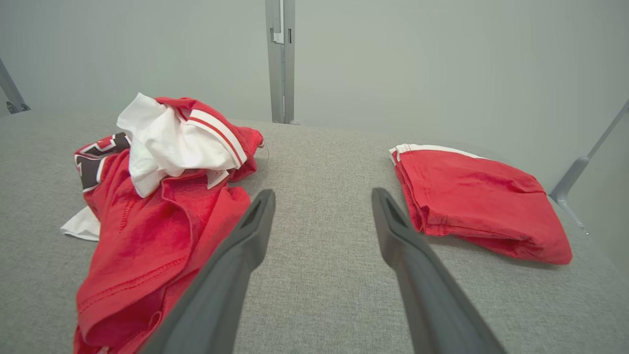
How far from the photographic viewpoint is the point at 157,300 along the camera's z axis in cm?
15.5

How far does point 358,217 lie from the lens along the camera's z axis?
10.35 inches

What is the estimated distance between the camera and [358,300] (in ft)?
0.637

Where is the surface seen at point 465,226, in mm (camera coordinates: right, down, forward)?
(144, 48, 227)

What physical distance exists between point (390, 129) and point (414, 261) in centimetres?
68.2

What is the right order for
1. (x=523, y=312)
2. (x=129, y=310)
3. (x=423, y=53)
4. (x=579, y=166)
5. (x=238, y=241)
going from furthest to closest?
(x=579, y=166) > (x=423, y=53) > (x=523, y=312) > (x=129, y=310) > (x=238, y=241)

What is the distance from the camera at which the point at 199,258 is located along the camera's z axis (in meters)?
0.178

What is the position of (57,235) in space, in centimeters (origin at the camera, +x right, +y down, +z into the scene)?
(-24.3, 5.6, 22.0)

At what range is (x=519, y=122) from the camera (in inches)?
25.87

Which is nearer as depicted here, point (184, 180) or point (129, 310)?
point (129, 310)

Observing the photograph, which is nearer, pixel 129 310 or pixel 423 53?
pixel 129 310

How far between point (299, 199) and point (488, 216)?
0.193 meters

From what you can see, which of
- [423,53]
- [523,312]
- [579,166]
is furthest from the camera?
[579,166]

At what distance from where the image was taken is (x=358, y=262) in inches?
8.66

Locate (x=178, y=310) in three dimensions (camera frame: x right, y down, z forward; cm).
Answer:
(-3.3, 3.3, 5.9)

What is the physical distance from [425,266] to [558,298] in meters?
0.249

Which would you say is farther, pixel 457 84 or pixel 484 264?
pixel 457 84

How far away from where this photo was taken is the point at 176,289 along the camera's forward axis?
16.4cm

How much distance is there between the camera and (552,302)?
0.673 feet

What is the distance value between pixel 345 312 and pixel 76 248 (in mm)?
243

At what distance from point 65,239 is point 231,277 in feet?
0.846

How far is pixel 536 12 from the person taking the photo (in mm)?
506

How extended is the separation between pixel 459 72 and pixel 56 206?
78.7 cm
